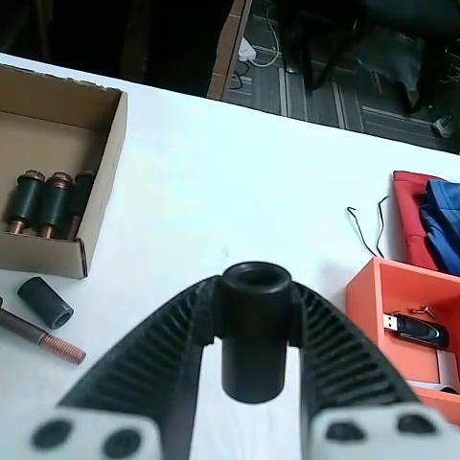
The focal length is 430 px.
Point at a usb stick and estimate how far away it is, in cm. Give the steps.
Location: (414, 329)
Opposite edges: (412, 341), (418, 319)
Size in the image = sqrt((418 - 412)**2 + (341 - 319)**2) = 23 px
Physical size ~ 1.9 cm
Depth = focal length * physical size / size in the image = 430 * 1.9 / 23 = 35.5 cm
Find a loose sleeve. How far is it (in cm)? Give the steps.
Location: (47, 303)
Opposite edges: (25, 282), (65, 323)
Size in the image = sqrt((65 - 25)**2 + (323 - 282)**2) = 57 px
Physical size ~ 3.7 cm
Depth = focal length * physical size / size in the image = 430 * 3.7 / 57 = 27.9 cm
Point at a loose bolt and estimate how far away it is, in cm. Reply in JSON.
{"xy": [26, 329], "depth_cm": 27.4}
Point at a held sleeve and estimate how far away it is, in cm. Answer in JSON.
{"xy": [254, 335], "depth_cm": 13.1}
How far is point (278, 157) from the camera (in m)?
0.435
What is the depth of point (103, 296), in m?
0.310
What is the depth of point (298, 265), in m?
0.368
